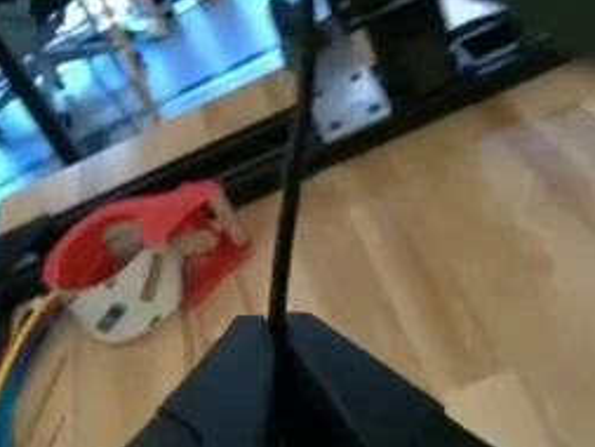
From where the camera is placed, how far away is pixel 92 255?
20.68 inches

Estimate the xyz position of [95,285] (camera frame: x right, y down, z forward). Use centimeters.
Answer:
(-13.1, 4.0, 47.7)

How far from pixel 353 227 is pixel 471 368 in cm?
14.2

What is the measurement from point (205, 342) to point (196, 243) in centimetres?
7.6

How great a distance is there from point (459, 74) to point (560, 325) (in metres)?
0.227

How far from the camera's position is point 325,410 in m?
0.076

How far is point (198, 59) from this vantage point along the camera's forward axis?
2855 millimetres

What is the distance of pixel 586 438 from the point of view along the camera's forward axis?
35.3 centimetres

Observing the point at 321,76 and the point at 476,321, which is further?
the point at 321,76

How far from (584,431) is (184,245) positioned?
0.891 ft

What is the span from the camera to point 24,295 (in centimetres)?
57.7

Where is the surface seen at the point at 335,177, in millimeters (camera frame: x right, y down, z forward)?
(25, -33, 560)

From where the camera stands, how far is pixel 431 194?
0.509 meters

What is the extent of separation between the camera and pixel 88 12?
288.7cm

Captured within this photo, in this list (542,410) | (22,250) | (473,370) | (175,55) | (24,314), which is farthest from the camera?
(175,55)

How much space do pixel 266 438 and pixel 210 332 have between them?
42.3cm

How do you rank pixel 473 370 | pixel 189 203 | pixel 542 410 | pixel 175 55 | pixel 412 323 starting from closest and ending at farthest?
pixel 542 410 → pixel 473 370 → pixel 412 323 → pixel 189 203 → pixel 175 55

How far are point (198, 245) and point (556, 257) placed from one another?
22.6 cm

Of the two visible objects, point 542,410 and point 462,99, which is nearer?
point 542,410

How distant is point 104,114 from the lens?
2638 mm

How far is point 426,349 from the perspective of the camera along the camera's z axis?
419 millimetres

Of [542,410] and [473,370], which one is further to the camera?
[473,370]

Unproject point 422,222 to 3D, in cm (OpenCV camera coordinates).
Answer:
(7.5, -0.1, 49.2)
